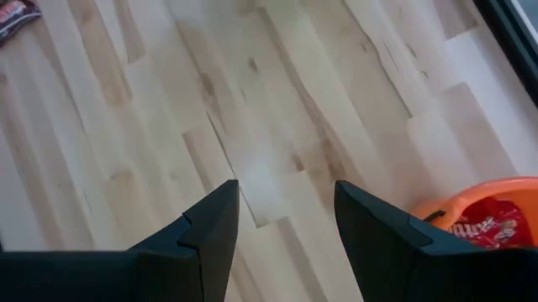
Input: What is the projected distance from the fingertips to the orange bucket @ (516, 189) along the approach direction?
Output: About 0.076 m, forward only.
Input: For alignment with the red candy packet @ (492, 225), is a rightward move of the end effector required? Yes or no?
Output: yes
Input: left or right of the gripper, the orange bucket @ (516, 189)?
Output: Right, judging by the image.
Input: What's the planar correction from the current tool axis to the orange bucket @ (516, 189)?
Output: You'd move 0.166 m right and 0.039 m down.
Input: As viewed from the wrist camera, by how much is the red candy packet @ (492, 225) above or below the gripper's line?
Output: Jog 0.093 m down.
